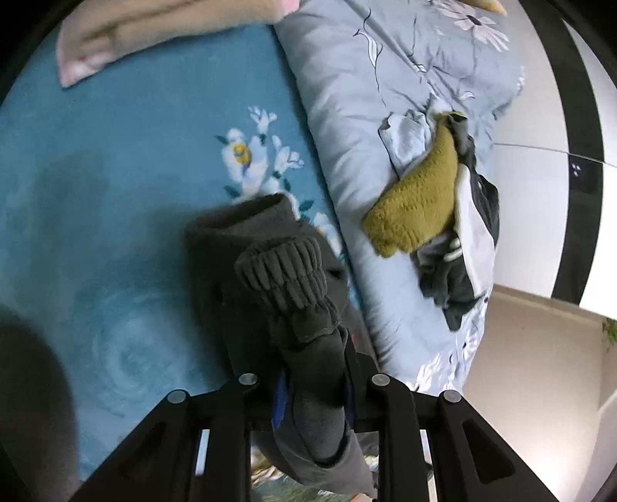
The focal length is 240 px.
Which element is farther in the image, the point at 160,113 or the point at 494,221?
the point at 494,221

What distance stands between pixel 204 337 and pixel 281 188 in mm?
169

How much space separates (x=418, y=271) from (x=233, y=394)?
1.260 ft

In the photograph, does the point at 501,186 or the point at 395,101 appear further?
the point at 501,186

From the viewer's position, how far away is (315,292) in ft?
0.287

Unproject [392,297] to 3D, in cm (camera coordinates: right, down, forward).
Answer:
(12.2, 4.0, 34.4)

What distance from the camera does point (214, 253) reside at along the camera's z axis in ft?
0.563

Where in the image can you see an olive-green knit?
[417,201]

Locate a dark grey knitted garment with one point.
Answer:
(278, 270)

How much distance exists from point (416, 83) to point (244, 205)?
375mm

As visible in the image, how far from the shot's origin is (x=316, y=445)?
0.290 ft

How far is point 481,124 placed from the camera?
0.578 metres

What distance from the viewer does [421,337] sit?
43.8 centimetres

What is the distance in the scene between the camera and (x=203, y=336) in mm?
209

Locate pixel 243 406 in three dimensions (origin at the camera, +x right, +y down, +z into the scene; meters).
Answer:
(-0.021, 0.042, 0.063)

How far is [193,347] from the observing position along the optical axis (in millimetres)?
203

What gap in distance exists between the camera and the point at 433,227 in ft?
0.950

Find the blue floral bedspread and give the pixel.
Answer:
(96, 185)

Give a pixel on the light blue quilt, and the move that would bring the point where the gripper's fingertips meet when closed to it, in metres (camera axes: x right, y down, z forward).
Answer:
(347,96), offset (0.039, -0.225, 0.078)

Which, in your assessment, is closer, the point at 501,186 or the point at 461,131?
the point at 461,131

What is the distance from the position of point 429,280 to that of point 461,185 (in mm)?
176
